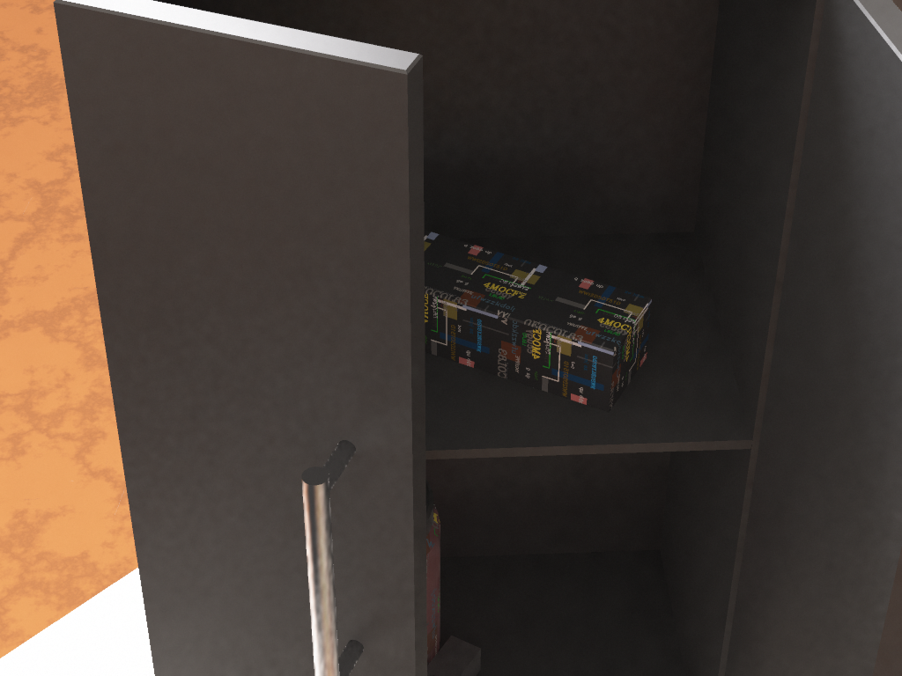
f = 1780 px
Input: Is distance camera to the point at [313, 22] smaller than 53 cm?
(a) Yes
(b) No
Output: b
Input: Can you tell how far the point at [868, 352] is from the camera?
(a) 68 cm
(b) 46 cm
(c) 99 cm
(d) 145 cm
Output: a
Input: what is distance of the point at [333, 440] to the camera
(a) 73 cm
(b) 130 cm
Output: a
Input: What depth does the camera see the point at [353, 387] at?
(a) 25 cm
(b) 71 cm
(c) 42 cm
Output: b
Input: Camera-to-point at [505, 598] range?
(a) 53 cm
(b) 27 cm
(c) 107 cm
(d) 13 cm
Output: c
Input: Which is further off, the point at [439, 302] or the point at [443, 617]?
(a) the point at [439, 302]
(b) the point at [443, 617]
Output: b
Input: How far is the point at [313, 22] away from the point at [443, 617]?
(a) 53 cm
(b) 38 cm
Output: b
